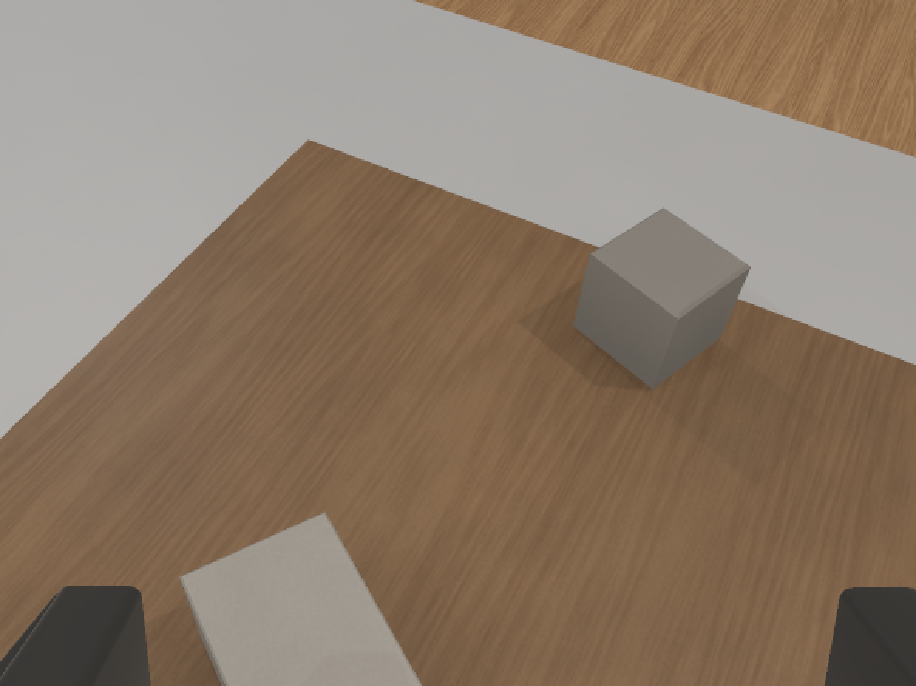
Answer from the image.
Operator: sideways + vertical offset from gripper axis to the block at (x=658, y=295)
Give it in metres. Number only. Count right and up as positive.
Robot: [0.050, 0.022]
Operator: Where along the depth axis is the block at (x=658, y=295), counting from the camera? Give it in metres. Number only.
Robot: 0.229
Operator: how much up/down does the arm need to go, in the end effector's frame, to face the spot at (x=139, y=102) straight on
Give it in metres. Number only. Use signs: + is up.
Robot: 0.064
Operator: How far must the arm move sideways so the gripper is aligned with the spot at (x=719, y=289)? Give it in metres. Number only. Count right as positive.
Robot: 0.066
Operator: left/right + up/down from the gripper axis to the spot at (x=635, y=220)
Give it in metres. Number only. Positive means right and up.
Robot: [0.059, 0.029]
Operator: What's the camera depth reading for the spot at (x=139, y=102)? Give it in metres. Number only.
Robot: 0.320
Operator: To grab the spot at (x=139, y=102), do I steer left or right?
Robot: left
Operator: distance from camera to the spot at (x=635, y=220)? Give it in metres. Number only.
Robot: 0.293
